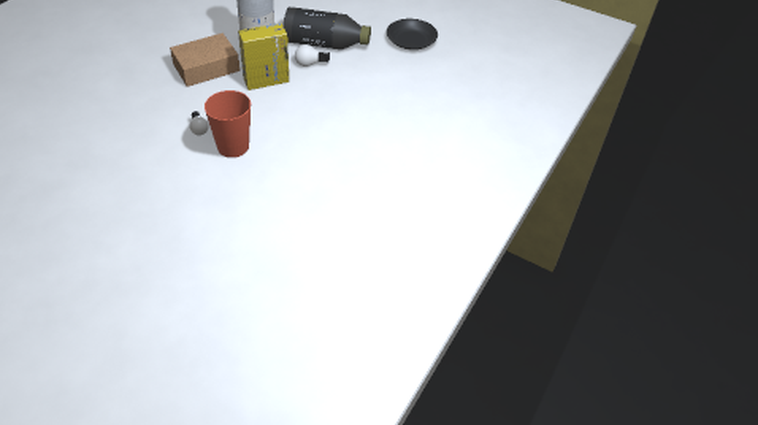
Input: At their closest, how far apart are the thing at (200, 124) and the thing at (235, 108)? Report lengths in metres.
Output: 0.021 metres
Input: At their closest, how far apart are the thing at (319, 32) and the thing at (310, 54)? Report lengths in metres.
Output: 0.016 metres
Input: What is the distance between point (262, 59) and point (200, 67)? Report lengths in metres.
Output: 0.099 metres
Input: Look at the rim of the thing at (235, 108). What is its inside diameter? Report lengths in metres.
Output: 0.059 metres
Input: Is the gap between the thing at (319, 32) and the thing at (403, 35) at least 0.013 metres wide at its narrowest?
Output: yep
